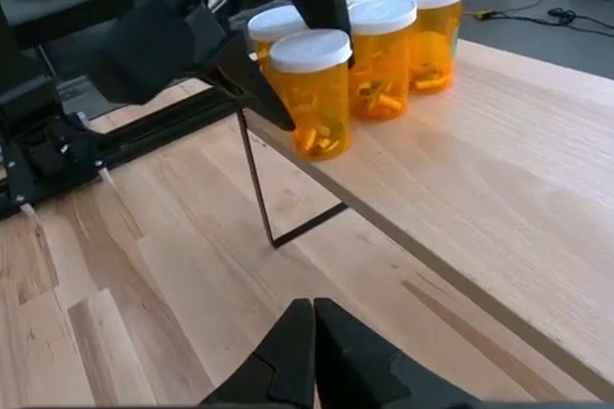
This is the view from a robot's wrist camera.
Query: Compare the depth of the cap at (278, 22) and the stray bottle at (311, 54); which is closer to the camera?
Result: The stray bottle
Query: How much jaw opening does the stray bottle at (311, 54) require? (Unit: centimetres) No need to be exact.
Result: 4 cm
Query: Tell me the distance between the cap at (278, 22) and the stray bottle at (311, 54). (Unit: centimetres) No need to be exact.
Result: 6 cm
